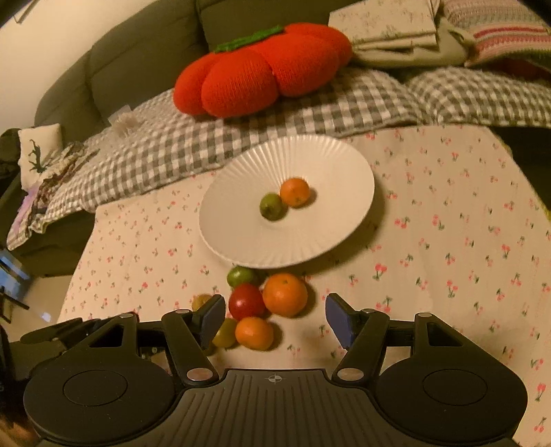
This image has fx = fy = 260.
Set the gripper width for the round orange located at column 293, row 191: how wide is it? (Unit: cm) 3.6 centimetres
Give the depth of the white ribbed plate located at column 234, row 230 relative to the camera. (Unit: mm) 298 millimetres
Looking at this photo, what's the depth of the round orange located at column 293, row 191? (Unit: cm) 29.4 centimetres
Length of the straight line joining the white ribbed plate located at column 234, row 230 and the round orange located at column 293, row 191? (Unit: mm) 83 millimetres
